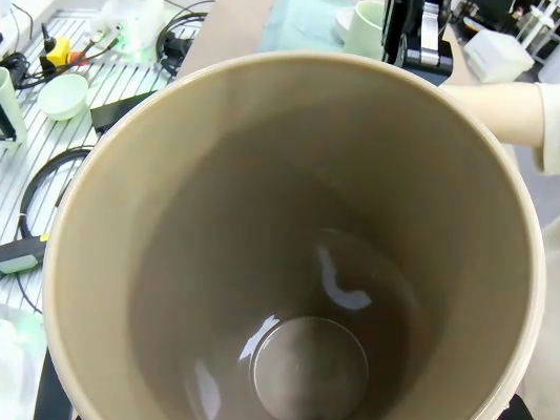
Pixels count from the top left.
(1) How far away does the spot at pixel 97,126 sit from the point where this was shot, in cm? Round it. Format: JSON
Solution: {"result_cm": 69}
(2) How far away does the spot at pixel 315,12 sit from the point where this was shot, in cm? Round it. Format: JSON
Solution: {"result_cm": 75}
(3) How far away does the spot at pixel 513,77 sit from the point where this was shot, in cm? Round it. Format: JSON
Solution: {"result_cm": 222}
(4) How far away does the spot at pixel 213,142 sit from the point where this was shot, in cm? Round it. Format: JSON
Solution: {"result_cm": 12}
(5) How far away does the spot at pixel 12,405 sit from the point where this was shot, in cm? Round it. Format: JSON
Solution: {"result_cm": 41}
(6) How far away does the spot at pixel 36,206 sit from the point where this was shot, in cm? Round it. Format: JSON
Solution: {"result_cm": 60}
